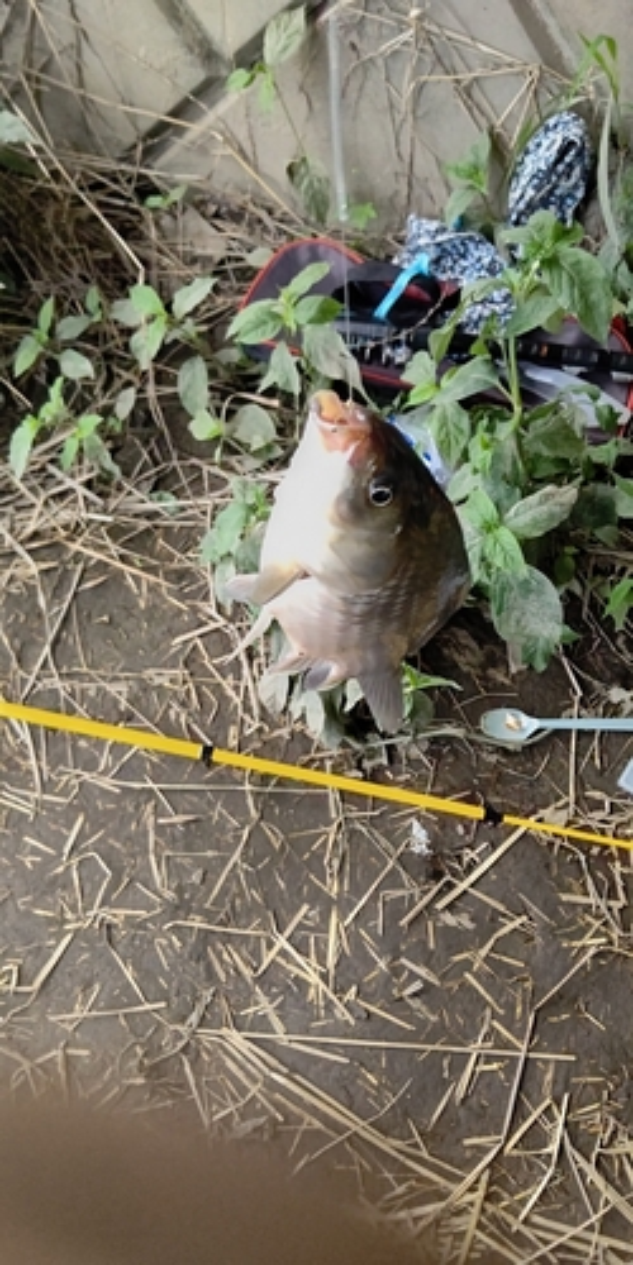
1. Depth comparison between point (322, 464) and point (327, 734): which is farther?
point (327, 734)
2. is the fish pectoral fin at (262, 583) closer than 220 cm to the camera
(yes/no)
yes
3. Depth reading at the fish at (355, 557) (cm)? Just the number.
88.4
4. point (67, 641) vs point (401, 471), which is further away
point (67, 641)
